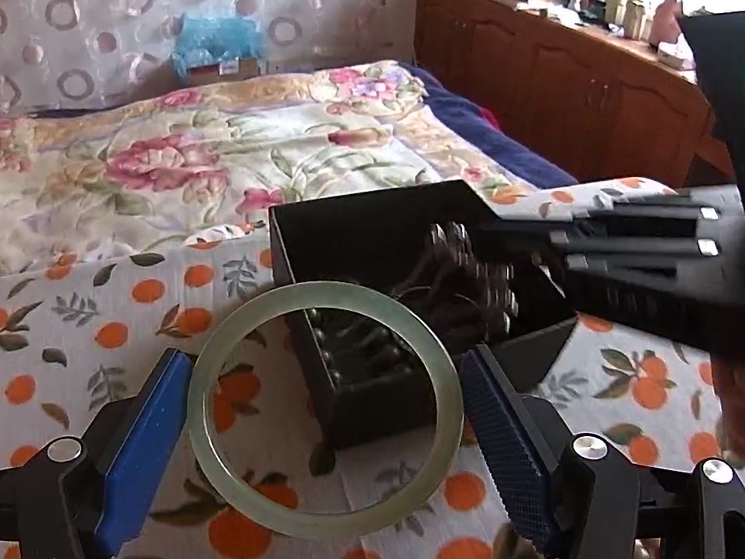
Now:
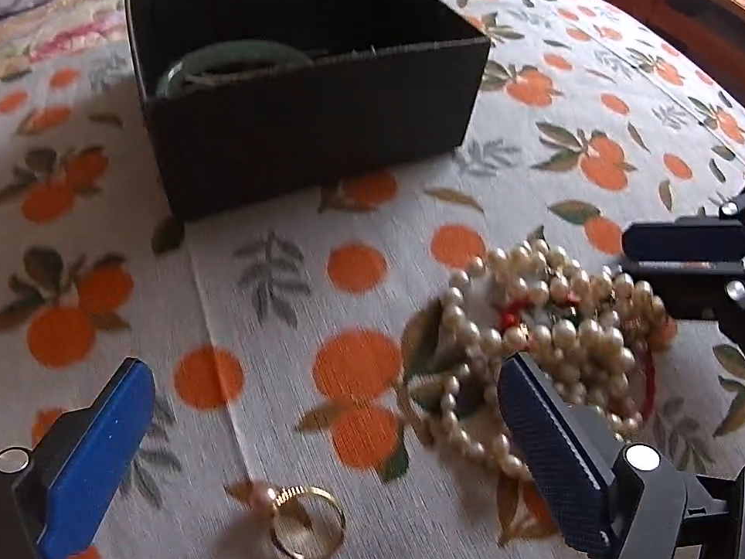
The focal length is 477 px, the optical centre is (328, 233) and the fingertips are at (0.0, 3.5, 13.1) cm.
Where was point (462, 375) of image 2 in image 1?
out of view
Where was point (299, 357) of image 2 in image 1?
[424, 557]
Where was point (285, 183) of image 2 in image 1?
[413, 421]
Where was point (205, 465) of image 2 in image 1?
out of view
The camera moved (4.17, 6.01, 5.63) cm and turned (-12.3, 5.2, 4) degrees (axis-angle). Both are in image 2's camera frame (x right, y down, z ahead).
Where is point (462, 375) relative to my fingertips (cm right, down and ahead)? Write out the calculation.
Same point in image 1: out of view, so can't triangulate
Depth ~ 13.7 cm
Right of the camera ~ 4.1 cm
Down from the camera ~ 4.3 cm
From the fingertips = (right, down, depth) - fingertips = (4.1, 4.3, 13.7) - (0.0, 3.5, 13.1) = (4.1, 0.8, 0.6) cm
Would the fingertips close on that exact spot? maybe
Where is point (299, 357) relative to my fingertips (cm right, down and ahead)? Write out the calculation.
Same point in image 1: (424, 557)
Lens distortion: too large to triangulate
Depth ~ 14.0 cm
Right of the camera = (x - centre x) * depth / focal length = (299 - 328) * 14.0 / 477 = -0.9 cm
Down from the camera = (y - centre y) * depth / focal length = (357 - 233) * 14.0 / 477 = 3.6 cm
From the fingertips = (right, down, depth) - fingertips = (-0.9, 3.6, 14.0) - (0.0, 3.5, 13.1) = (-0.9, 0.1, 0.9) cm
Would the fingertips close on that exact spot? maybe
